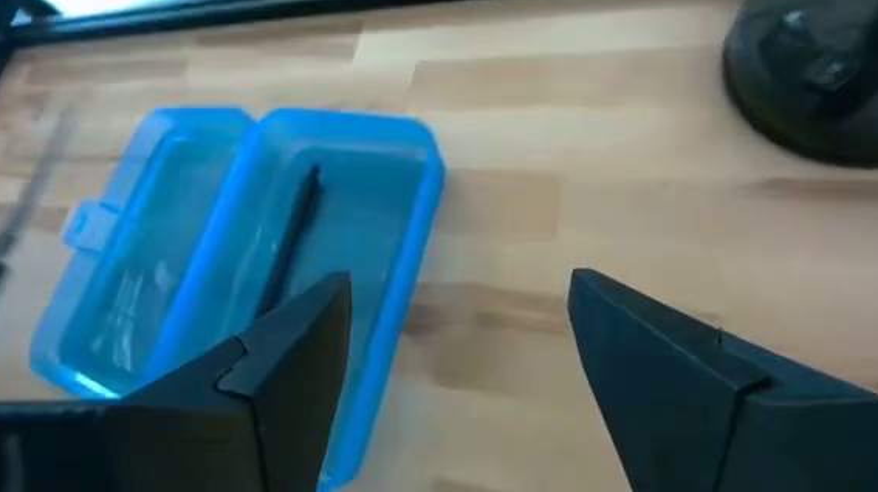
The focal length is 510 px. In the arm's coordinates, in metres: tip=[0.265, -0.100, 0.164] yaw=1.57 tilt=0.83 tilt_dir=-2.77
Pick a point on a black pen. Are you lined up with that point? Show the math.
Black pen: at (296, 229)
Where the gripper would land if lowered vertically: (572, 371)
Gap right in the picture: about -0.169 m
Gap up in the picture: about 0.095 m
Picture right, in the arm's axes = (cos(yaw), sin(yaw)) = (cos(1.57), sin(1.57)) = (0.001, 1.000)
Picture up, in the arm's axes = (-sin(yaw), cos(yaw)) = (-1.000, 0.001)
Move = gap right * picture right + gap up * picture up = -0.169 * (0.001, 1.000) + 0.095 * (-1.000, 0.001) = (-0.095, -0.169) m
Goal = tip + move = (0.265, -0.100) + (-0.095, -0.169) = (0.170, -0.269) m
Length of the move = sqrt((-0.095)^2 + (-0.169)^2) = 0.194 m
Lined up (within 0.02 m)? 0.194 >= 0.02, so no
